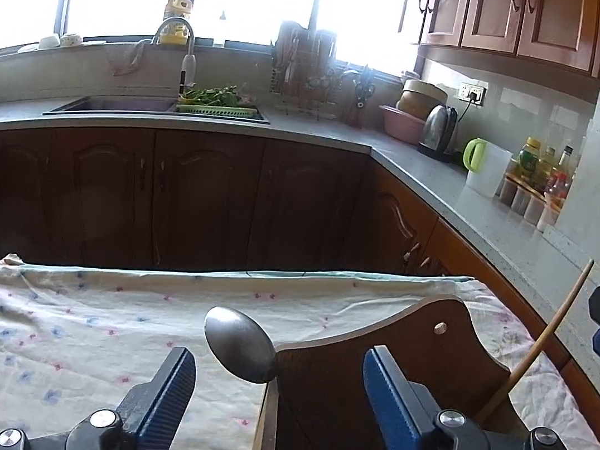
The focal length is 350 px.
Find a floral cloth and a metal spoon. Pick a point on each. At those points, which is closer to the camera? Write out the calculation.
Floral cloth: at (70, 372), depth ≈ 26.2 cm
Metal spoon: at (240, 344), depth ≈ 12.5 cm
Depths: 12.5 < 26.2
Answer: metal spoon
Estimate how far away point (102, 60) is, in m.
1.222
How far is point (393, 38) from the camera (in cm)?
137.0
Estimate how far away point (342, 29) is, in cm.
145.7
